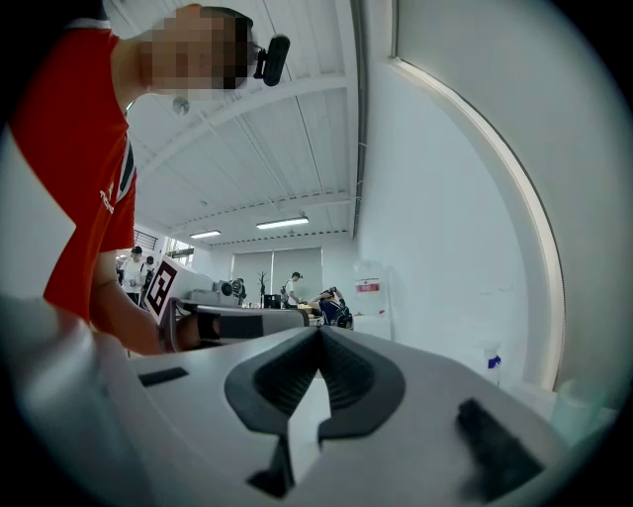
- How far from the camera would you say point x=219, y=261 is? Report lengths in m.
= 4.82
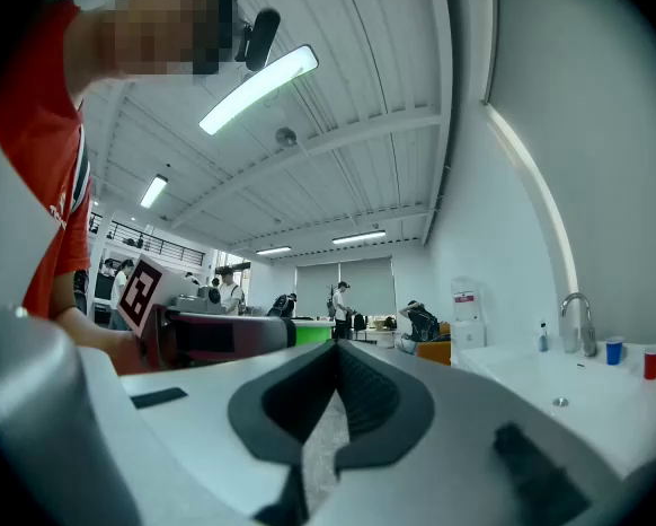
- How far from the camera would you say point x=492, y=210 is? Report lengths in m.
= 1.05
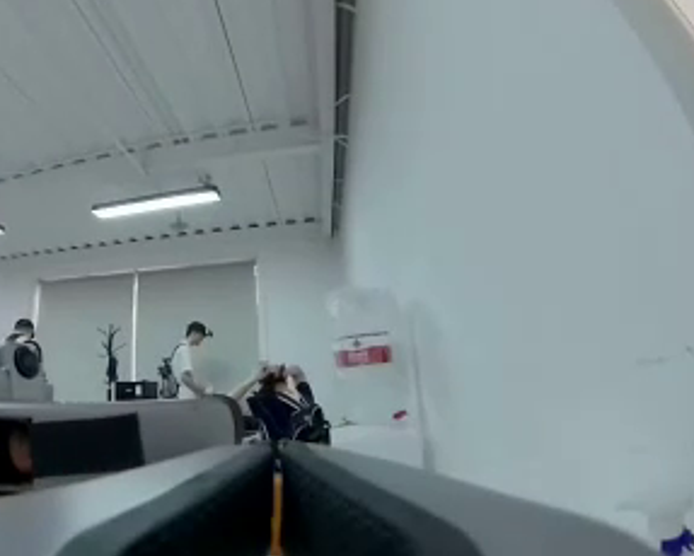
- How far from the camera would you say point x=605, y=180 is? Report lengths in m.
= 0.38
